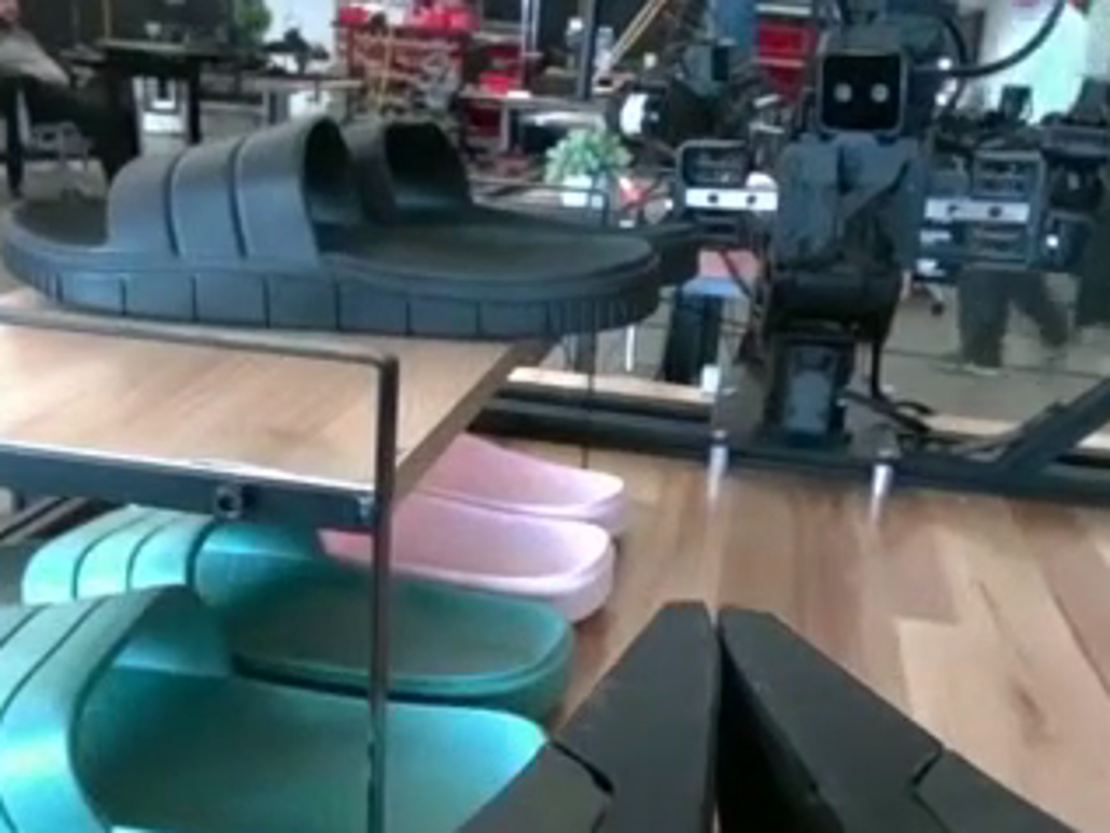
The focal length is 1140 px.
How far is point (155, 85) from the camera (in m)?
4.174
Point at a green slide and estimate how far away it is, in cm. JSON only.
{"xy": [47, 750], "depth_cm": 31.6}
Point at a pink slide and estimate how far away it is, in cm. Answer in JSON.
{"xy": [484, 474], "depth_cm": 61.9}
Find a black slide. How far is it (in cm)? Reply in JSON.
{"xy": [225, 239], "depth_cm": 39.6}
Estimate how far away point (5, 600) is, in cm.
41.0
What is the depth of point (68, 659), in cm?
34.0
